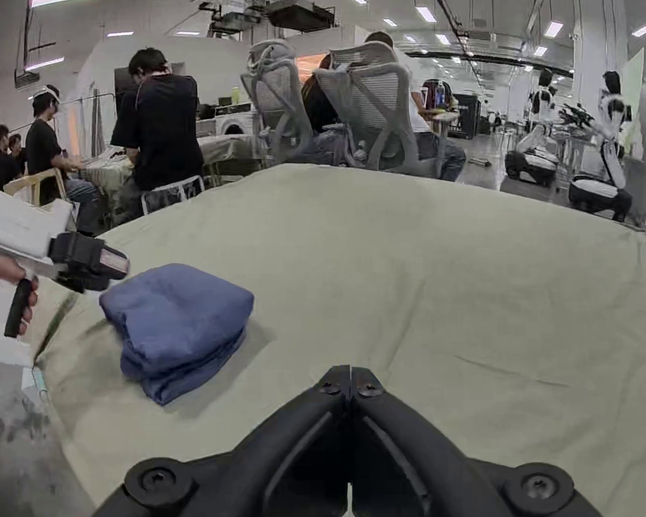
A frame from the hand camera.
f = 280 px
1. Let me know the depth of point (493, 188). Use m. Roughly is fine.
Close to 2.6 m.
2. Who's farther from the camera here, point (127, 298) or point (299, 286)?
Point (299, 286) is further.
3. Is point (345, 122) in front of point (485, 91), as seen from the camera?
yep
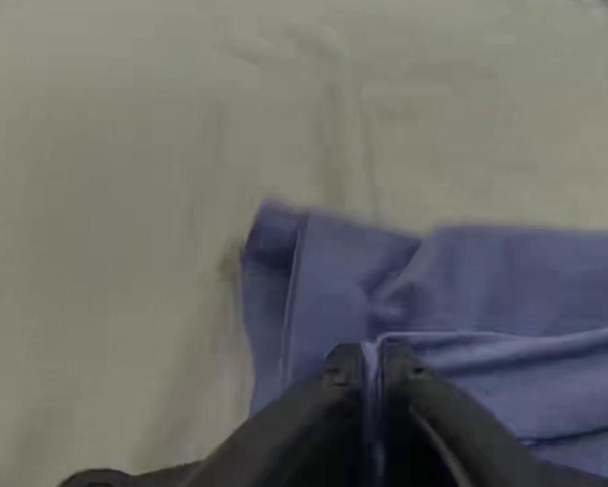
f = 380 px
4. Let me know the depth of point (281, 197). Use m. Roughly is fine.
Close to 0.2 m.
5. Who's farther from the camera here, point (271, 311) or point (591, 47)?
Point (591, 47) is further.
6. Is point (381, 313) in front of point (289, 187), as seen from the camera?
yep
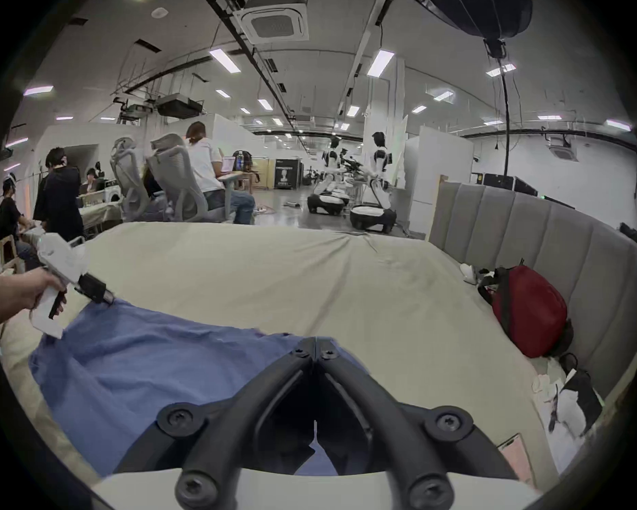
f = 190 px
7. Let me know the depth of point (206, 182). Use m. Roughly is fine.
Close to 1.2 m.
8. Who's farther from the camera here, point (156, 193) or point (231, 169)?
Point (231, 169) is further.
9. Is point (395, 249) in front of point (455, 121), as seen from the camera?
yep
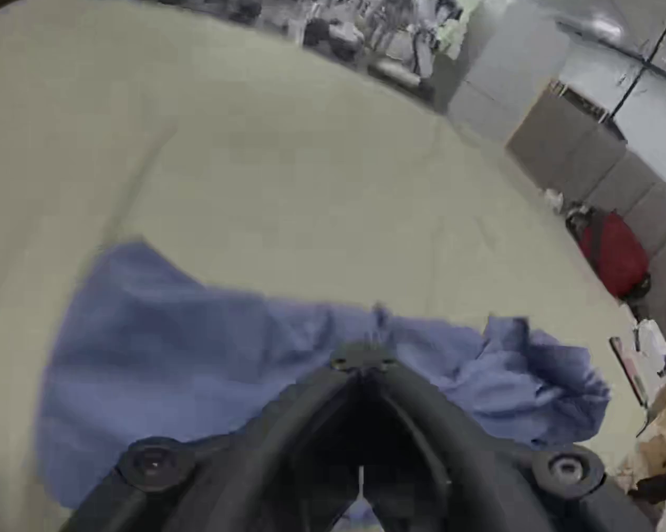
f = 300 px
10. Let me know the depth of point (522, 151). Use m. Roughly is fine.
Close to 1.0 m.
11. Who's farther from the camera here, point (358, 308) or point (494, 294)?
Point (494, 294) is further.
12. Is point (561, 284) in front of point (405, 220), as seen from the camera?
nope
